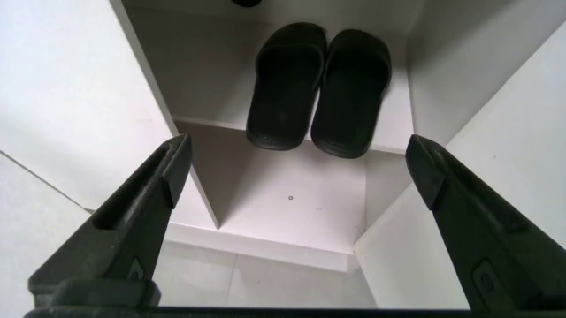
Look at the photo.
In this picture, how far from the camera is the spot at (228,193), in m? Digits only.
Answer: 0.568
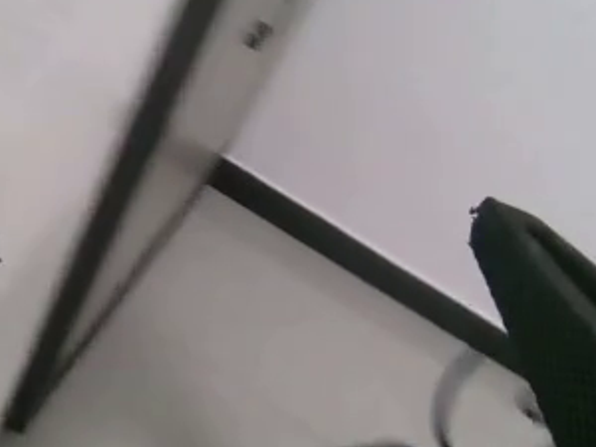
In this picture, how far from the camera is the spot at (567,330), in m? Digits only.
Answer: 0.106
